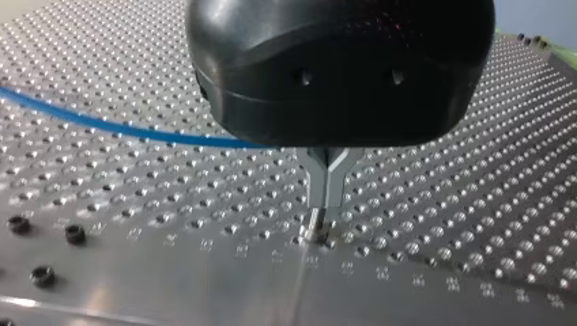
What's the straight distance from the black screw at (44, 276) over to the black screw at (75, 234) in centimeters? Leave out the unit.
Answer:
2.7
